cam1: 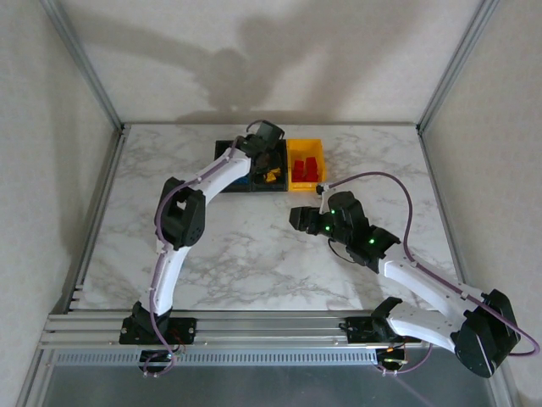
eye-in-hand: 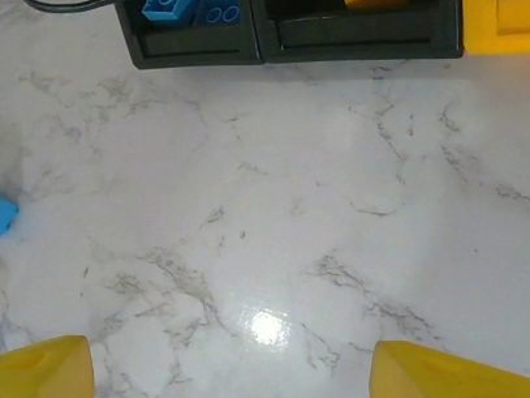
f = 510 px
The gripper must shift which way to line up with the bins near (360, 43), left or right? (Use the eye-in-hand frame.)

It's right for the bins near (360, 43).

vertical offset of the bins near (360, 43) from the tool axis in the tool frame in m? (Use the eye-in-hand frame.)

Looks like 0.015 metres up.

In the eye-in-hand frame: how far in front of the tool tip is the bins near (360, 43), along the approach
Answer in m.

That'd be 0.221 metres.

